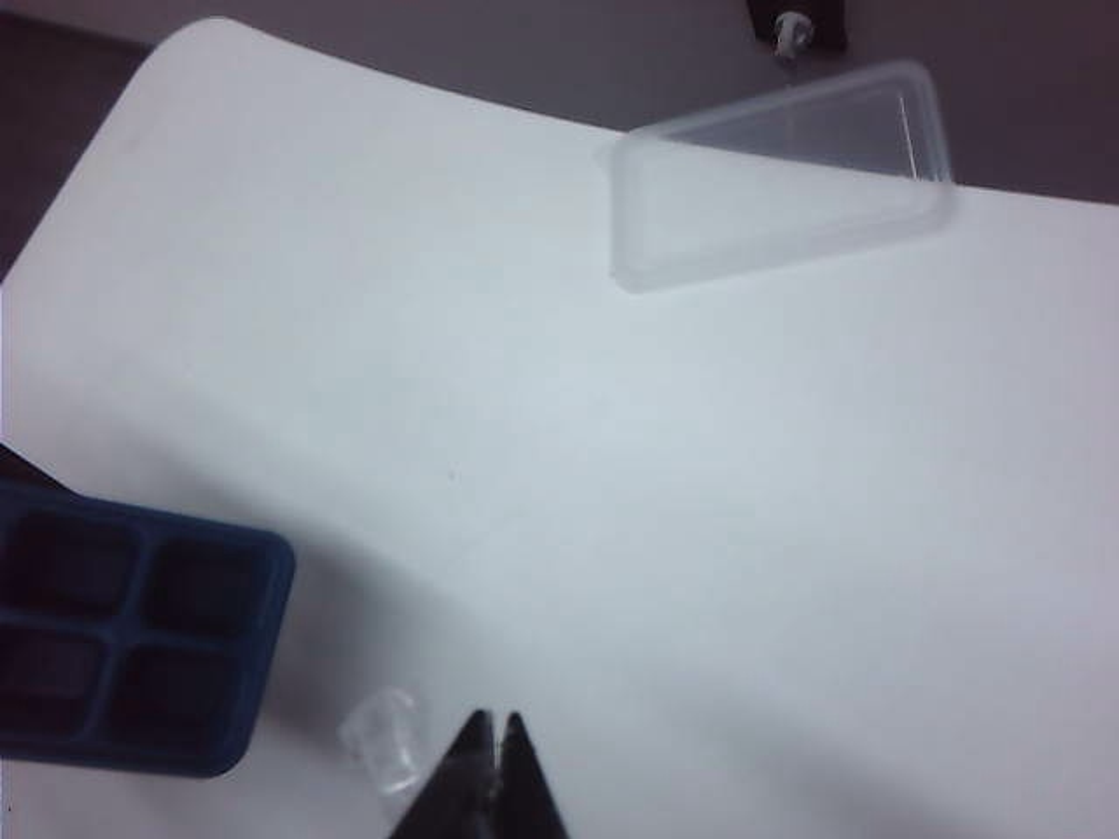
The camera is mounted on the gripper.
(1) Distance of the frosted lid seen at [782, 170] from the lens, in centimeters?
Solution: 29.8 centimeters
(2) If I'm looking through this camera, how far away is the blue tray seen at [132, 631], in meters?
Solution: 0.226 meters
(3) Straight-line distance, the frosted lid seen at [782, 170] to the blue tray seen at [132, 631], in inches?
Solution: 10.4 inches
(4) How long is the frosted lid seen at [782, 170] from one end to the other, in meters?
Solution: 0.122 meters
